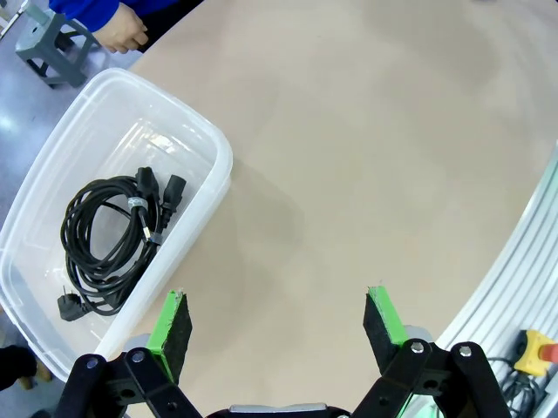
<question>Taking depth into account, what's the distance between the red stop button at pixel [534, 348] and the spot at [269, 172]?</question>
<answer>approx. 578 millimetres</answer>
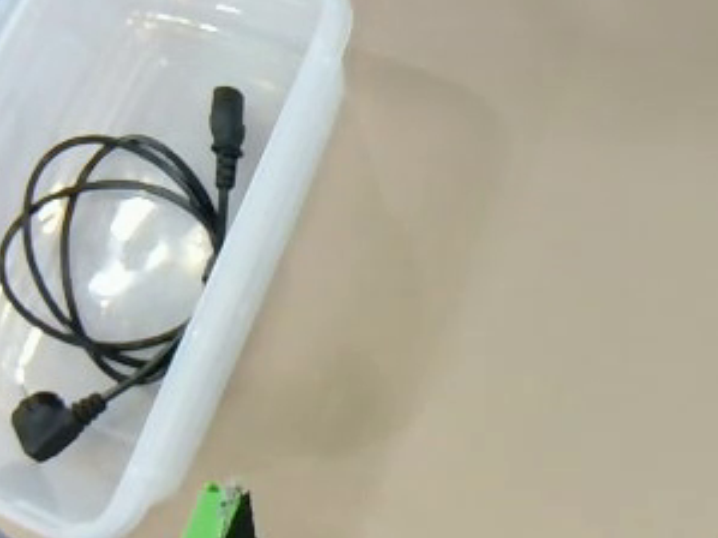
<question>Taking depth into account, what's the distance between the spot at [675, 44] and the spot at [99, 106]?</question>
<answer>approx. 380 millimetres</answer>
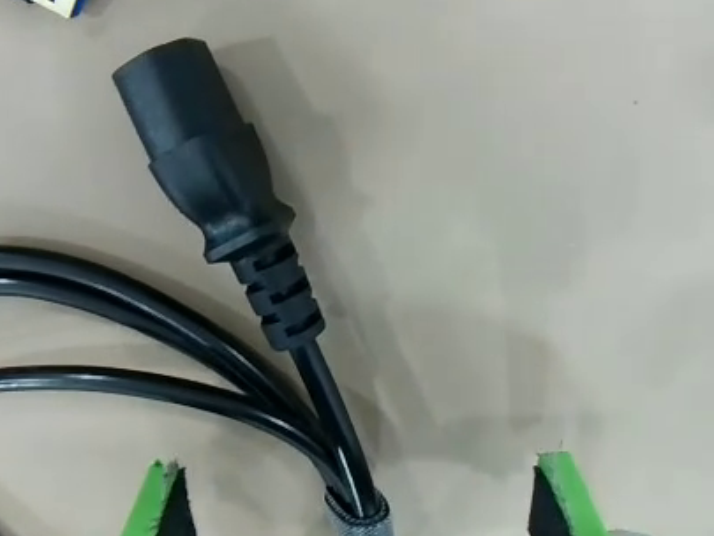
<question>Taking depth into account, what's the distance between the spot at [401, 445] and the spot at [432, 309]?</question>
<answer>approx. 37 millimetres</answer>
